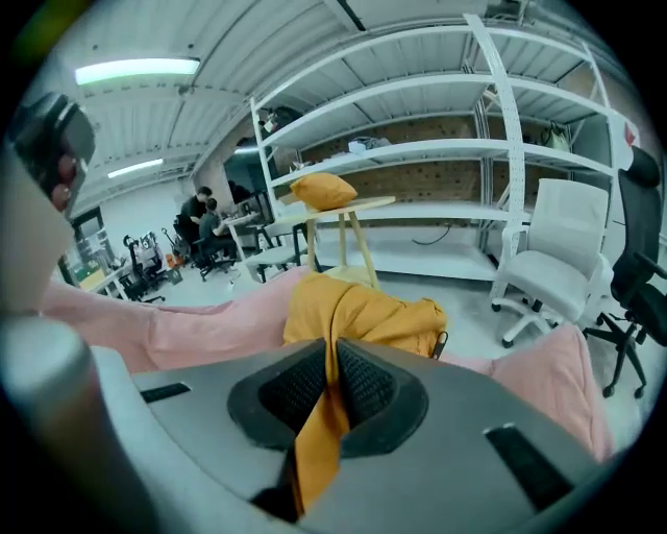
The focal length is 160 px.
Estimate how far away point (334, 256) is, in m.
1.636
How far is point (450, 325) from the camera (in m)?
0.782
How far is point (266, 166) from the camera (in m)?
1.372
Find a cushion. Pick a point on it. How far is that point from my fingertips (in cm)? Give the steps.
Where the fingertips would meet: pixel (323, 338), depth ≈ 10.7 cm
Cushion: pixel (323, 192), depth ≈ 45.1 cm
Forward = object depth - fingertip depth = 45.1 - 10.7 = 34.4 cm
Right of the fingertips ≈ -2.2 cm
Down from the fingertips ≈ -27.2 cm
Total distance = sqrt(forward^2 + right^2 + down^2) = sqrt(34.4^2 + (-2.2)^2 + (-27.2)^2) = 43.9 cm
